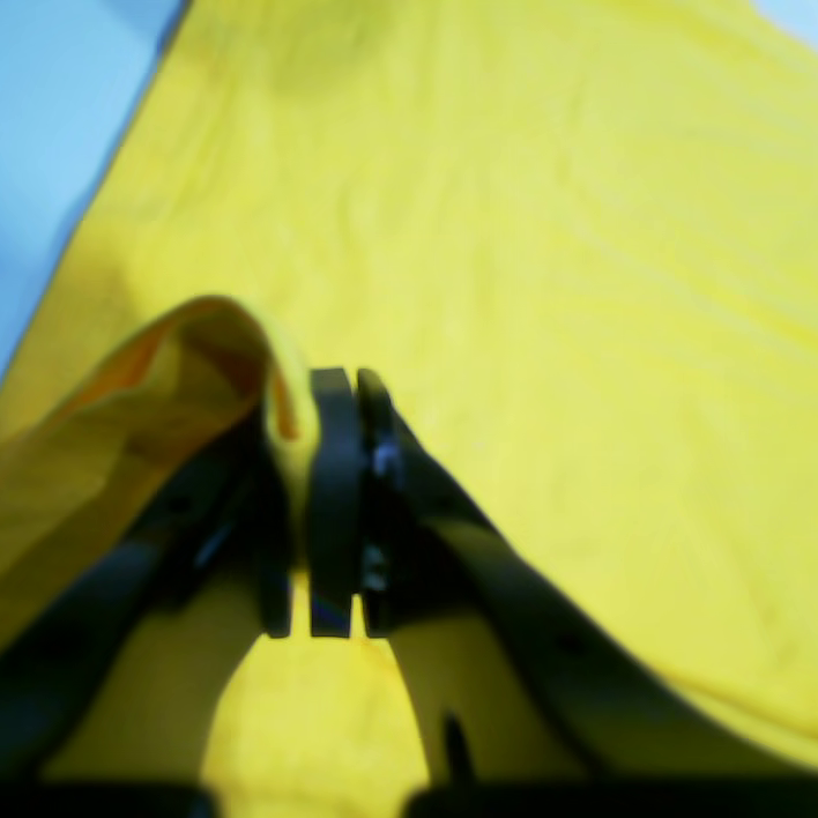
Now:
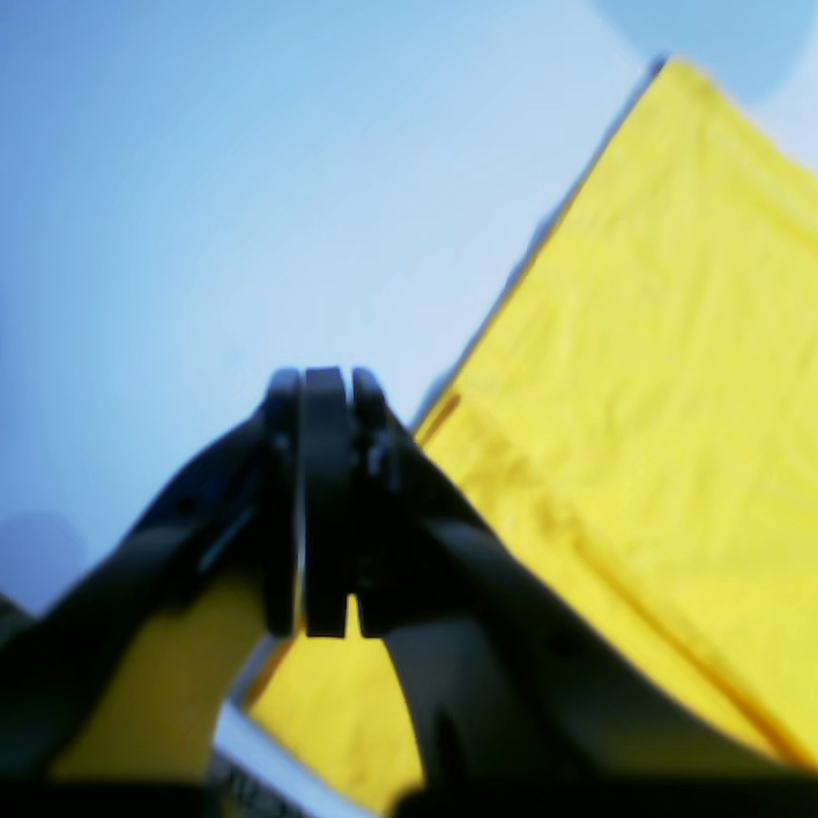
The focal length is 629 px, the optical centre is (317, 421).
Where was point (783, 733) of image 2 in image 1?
out of view
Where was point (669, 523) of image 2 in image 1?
out of view
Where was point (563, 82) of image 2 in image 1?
out of view
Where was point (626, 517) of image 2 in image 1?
out of view
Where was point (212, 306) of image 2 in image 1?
out of view
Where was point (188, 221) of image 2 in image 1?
out of view
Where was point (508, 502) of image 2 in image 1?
out of view
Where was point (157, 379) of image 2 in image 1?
out of view
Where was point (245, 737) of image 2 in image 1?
out of view
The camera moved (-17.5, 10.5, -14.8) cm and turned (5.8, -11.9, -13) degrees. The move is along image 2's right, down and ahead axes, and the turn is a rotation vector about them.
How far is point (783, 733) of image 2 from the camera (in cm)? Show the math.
Same point in image 1: out of view, so can't triangulate
Estimated depth ≈ 25.4 cm
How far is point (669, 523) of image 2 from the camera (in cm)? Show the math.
Same point in image 1: out of view, so can't triangulate
Estimated depth ≈ 27.4 cm
